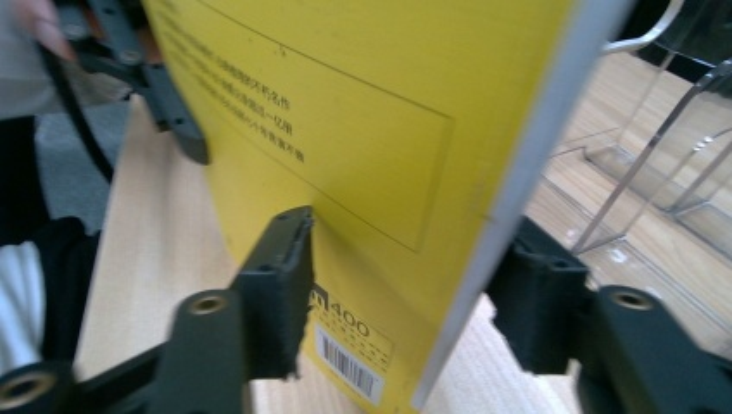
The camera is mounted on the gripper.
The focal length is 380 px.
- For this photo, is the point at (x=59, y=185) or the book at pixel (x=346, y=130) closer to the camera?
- It looks like the book at pixel (x=346, y=130) is nearer.
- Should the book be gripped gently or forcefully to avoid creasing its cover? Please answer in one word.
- Gently
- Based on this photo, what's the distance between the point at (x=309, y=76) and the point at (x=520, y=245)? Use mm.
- Roughly 55 millimetres in a straight line.
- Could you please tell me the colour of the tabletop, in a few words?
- Light wood brown
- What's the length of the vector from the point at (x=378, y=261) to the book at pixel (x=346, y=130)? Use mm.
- Around 31 millimetres.
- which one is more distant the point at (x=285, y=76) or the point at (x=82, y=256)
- The point at (x=82, y=256) is further away.
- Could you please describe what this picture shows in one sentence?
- A yellow book with Chinese text and a barcode is held upright between black gripper jaws over a light wooden table, with another gripper at its far edge and clear stands to the right.
